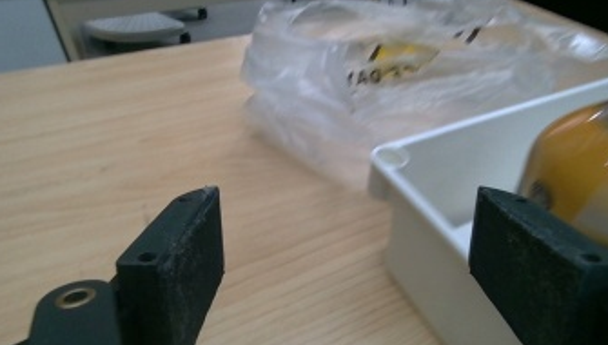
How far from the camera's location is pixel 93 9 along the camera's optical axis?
1.239m

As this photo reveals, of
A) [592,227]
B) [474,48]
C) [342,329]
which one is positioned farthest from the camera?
[474,48]

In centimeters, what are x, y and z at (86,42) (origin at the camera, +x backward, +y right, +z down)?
(-180.8, -99.4, -59.2)

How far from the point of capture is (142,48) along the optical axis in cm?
181.2

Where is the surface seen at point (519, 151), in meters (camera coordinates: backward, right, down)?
(-0.266, 0.146, -0.014)

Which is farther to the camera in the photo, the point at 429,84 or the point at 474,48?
the point at 474,48

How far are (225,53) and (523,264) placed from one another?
0.445 m

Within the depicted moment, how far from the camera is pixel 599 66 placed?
0.332 m

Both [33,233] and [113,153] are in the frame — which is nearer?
[33,233]

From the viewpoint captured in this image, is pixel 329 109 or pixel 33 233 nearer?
pixel 329 109

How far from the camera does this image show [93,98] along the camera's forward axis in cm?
38.3

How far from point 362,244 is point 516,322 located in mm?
179

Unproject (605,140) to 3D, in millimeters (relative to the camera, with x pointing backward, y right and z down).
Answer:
(-119, 92, -10)

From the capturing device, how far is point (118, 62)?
44.5cm

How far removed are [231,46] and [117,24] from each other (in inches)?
58.72

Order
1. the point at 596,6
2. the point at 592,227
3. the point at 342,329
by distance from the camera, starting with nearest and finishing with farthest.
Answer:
1. the point at 592,227
2. the point at 342,329
3. the point at 596,6

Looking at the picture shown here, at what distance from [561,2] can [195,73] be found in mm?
1447

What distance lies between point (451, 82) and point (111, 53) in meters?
1.835

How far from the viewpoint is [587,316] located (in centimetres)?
6.6

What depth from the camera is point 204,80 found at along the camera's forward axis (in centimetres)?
41.8

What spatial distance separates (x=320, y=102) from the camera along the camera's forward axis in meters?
0.232

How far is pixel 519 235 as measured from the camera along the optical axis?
0.080m

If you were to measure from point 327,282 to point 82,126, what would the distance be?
263 mm
